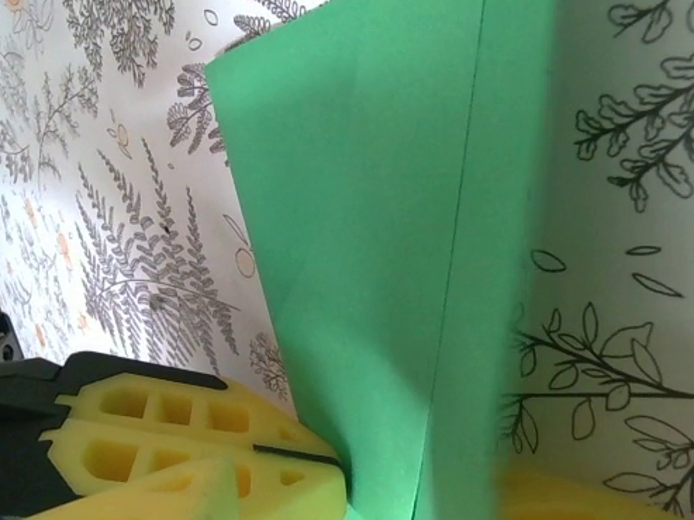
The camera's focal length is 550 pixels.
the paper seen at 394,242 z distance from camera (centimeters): 9
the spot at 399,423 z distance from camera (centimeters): 10
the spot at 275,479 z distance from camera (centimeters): 11
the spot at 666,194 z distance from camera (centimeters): 6
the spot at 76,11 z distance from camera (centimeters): 18
